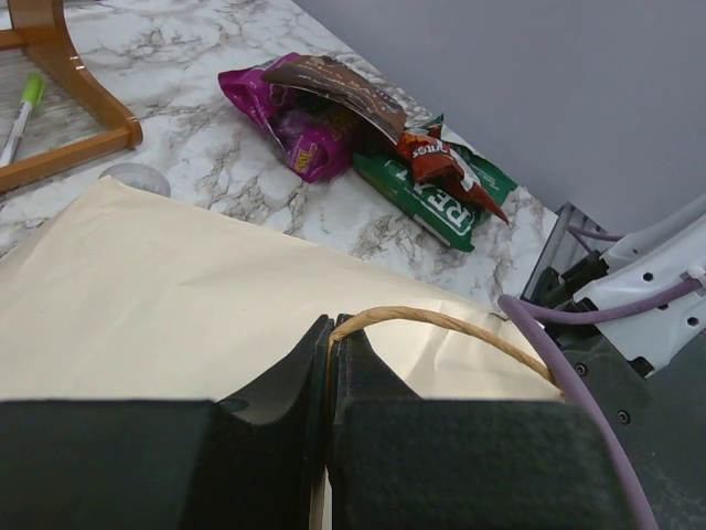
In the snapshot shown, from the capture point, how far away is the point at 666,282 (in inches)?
10.10

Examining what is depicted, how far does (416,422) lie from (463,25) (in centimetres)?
82.2

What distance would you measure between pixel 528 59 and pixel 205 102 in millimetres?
508

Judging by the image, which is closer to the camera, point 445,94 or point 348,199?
point 348,199

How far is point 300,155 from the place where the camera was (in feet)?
1.72

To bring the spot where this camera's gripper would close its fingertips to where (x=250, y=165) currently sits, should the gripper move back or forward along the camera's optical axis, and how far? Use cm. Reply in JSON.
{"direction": "forward", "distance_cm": 37.9}

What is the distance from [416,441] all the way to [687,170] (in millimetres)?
830

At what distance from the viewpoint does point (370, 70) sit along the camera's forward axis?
78.8 centimetres

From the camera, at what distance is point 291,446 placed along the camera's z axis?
1.95 inches

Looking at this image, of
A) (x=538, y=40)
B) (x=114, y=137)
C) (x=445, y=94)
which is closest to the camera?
(x=114, y=137)

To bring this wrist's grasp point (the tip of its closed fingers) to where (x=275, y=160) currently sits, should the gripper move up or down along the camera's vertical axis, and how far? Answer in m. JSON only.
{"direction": "up", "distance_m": 0.158}

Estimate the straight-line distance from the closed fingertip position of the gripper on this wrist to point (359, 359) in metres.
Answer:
0.05

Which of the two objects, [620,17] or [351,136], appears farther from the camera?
[620,17]

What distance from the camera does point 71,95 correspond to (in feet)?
1.54

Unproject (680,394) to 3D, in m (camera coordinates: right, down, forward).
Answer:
(0.443, 0.169, 0.586)

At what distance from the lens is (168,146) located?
0.49 m

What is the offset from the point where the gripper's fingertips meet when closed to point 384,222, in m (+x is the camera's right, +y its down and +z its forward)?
(0.043, -0.082, 0.419)

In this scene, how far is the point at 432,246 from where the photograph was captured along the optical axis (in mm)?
579

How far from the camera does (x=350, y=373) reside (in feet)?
0.30

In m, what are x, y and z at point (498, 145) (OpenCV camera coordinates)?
(0.258, -0.230, 0.790)

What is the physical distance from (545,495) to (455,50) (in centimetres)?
83.2

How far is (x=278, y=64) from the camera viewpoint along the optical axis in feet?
1.68

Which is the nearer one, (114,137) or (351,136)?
(114,137)

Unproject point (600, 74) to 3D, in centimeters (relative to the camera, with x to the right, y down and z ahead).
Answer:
(37.2, -29.9, 65.3)

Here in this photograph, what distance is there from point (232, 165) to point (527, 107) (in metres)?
0.51

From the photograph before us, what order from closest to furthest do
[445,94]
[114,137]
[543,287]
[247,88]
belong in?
[114,137] → [247,88] → [543,287] → [445,94]

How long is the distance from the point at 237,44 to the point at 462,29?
0.37 meters
